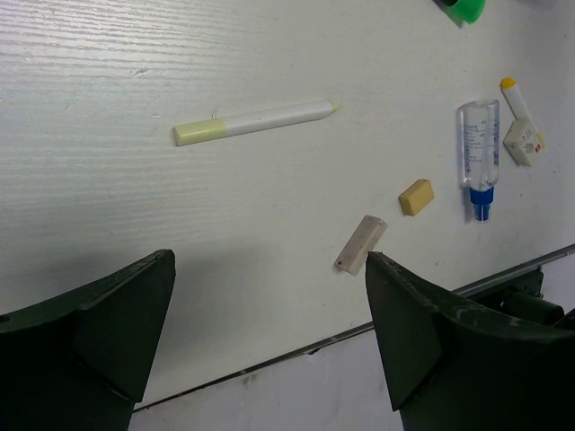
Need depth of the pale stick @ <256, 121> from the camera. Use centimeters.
24.3 cm
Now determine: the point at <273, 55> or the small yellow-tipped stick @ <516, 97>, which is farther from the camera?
the small yellow-tipped stick @ <516, 97>
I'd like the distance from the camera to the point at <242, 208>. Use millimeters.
256 mm
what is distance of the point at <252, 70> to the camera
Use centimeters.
23.6 cm
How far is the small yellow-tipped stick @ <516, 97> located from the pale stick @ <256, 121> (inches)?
12.5 in
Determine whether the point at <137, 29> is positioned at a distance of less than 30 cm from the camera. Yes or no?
yes
